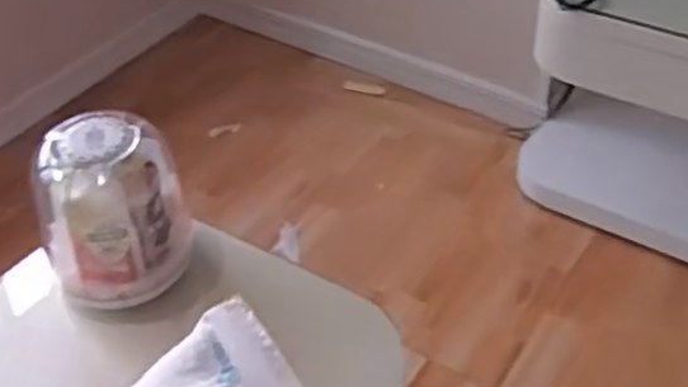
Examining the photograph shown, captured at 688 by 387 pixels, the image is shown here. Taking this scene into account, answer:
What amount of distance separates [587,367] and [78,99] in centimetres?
149.2

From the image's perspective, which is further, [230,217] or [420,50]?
[420,50]

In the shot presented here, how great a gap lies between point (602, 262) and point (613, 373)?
31.0 cm

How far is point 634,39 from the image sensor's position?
5.250ft

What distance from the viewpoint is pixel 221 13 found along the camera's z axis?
2415 millimetres

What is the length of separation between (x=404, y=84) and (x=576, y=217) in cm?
64.0

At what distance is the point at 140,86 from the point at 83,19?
24.1 centimetres

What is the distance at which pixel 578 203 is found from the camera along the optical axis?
76.52 inches

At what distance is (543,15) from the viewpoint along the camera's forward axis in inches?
67.77

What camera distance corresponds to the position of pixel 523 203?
1.99m

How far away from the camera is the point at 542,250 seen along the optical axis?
1893 mm

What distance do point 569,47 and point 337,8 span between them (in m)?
0.80

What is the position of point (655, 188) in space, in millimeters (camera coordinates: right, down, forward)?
(714, -16, 1924)

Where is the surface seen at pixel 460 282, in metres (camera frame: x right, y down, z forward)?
(0.249, 0.186, 1.813)

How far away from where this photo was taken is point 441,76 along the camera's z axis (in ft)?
7.42

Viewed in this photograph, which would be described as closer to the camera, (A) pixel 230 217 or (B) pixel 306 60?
(A) pixel 230 217

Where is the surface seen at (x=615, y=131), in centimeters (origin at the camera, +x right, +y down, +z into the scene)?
(66.5, -15.7, 204.3)

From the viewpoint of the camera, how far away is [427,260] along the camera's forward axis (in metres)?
1.87

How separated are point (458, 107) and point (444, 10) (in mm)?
262

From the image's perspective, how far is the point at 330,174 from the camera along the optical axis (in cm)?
208.8
